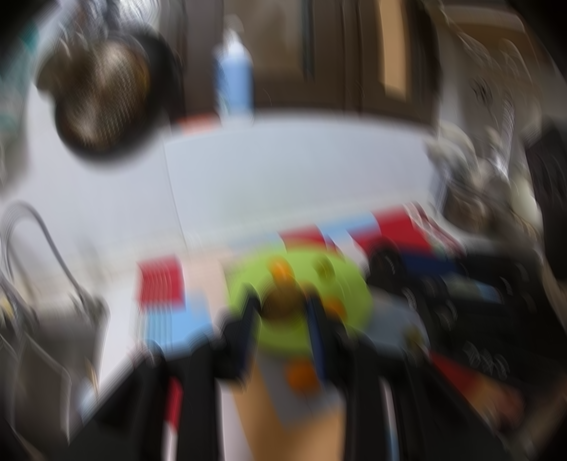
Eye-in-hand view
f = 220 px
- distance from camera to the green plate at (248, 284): 33.9 centimeters
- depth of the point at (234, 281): 33.5 centimeters
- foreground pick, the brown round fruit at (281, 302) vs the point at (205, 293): The brown round fruit at (281, 302)
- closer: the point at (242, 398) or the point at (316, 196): The point at (242, 398)
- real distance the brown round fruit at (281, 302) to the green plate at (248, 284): 23.8 centimeters
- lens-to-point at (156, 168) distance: 29.8 centimeters
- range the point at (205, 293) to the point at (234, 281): 5.6 centimeters
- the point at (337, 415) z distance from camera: 17.9 centimeters
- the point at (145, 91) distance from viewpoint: 19.8 centimeters
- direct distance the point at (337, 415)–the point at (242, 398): 11.0 centimeters
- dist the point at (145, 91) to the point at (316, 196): 36.3 centimeters
